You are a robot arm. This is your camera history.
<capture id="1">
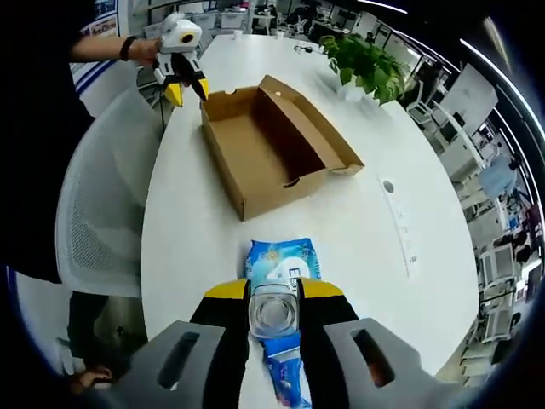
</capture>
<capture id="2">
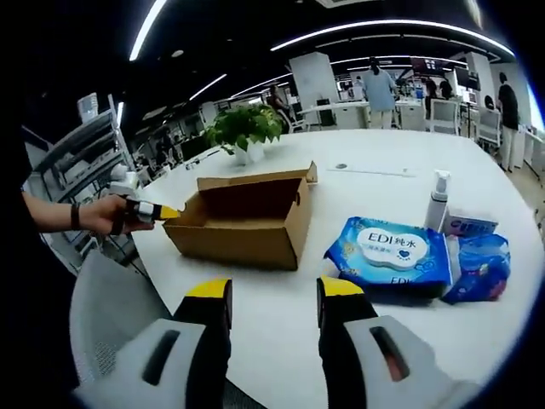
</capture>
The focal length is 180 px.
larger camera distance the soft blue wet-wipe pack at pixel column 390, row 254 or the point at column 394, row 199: The point at column 394, row 199
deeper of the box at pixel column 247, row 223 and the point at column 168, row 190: The point at column 168, row 190
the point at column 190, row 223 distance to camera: 417 millimeters
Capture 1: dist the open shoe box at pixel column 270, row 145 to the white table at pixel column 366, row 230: 294 millimeters
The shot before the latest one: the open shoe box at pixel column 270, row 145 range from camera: 410 millimeters
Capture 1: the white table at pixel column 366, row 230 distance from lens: 352 millimeters
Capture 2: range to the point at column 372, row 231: 240 millimeters
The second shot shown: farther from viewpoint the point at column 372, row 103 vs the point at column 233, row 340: The point at column 372, row 103
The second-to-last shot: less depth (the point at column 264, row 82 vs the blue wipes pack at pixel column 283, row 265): The blue wipes pack at pixel column 283, row 265
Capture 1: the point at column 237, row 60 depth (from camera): 664 millimeters
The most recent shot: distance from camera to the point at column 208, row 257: 340 millimeters
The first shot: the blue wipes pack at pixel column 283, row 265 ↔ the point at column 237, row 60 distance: 897 millimeters
